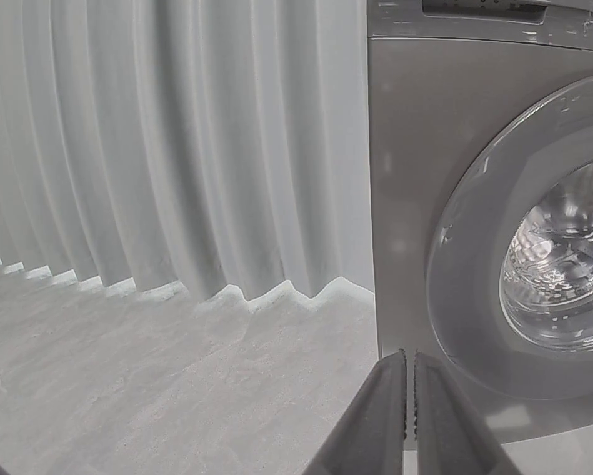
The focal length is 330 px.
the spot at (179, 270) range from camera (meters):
1.141
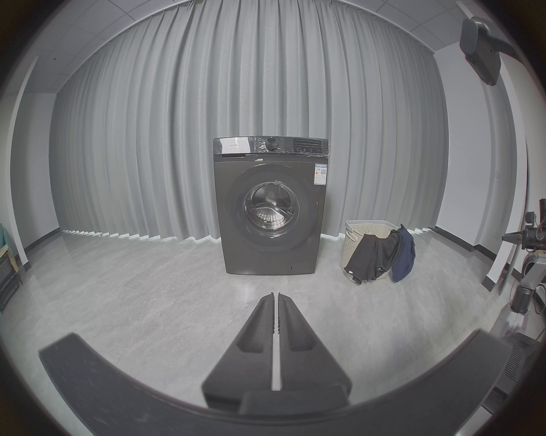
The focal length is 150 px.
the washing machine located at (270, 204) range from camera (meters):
0.802
